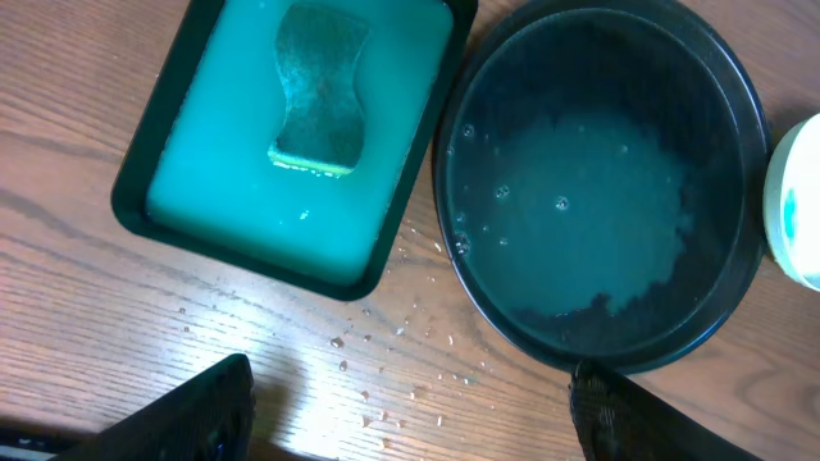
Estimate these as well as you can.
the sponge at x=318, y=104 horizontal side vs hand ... Left
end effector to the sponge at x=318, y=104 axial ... 0.251 metres
